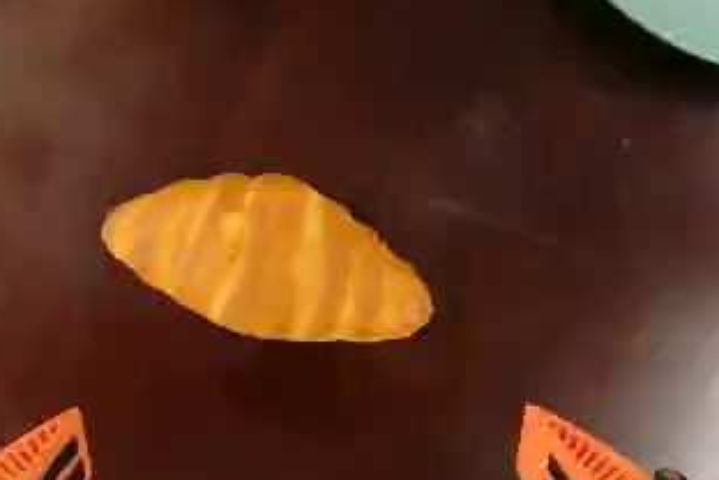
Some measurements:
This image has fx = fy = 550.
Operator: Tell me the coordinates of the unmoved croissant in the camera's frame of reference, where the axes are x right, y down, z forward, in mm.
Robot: (-15, -21, 216)
